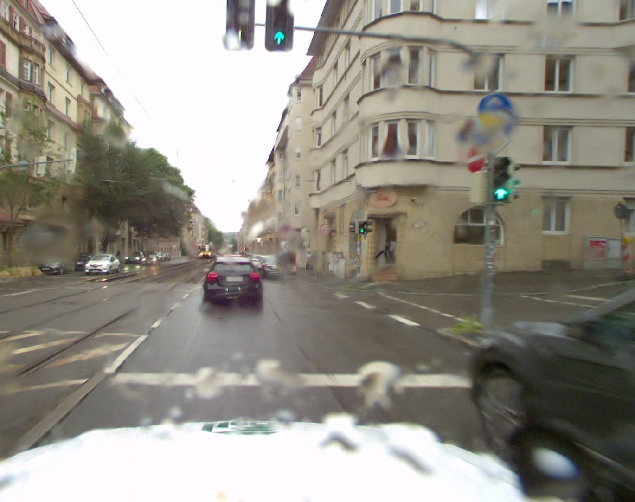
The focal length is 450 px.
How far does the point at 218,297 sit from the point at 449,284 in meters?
9.90

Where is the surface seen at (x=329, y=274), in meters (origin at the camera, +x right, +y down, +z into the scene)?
(0.50, 1.53, 30.36)

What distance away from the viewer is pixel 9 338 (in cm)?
654

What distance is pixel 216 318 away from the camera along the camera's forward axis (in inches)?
401

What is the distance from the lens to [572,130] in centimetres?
2325

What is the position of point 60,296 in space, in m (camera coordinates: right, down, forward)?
(-8.37, 1.47, 13.33)

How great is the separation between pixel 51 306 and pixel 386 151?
15722 millimetres

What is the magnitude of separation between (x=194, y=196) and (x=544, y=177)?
50440 mm

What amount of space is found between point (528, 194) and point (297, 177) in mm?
24928

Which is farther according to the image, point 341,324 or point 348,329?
point 341,324

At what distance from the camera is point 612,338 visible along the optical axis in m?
2.84

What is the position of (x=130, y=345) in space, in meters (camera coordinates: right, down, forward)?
(-3.02, 1.51, 6.80)

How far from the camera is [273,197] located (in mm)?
65245

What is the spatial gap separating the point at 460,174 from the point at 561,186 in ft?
15.0

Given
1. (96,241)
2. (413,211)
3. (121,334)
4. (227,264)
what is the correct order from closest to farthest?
(121,334)
(227,264)
(413,211)
(96,241)

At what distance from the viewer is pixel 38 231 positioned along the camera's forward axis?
33882 millimetres

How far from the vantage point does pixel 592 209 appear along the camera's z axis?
914 inches

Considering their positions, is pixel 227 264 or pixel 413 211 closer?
pixel 227 264

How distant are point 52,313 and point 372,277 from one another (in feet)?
50.1

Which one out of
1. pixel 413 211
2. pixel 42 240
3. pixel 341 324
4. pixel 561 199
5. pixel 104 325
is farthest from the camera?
pixel 42 240

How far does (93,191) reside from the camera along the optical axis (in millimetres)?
37962

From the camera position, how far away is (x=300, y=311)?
39.1 ft

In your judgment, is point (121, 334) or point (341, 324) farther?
point (341, 324)
